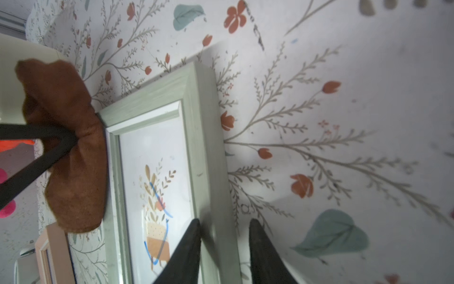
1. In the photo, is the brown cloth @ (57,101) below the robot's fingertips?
No.
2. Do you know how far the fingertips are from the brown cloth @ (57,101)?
0.17 metres.
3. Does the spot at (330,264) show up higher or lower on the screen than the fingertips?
Lower.
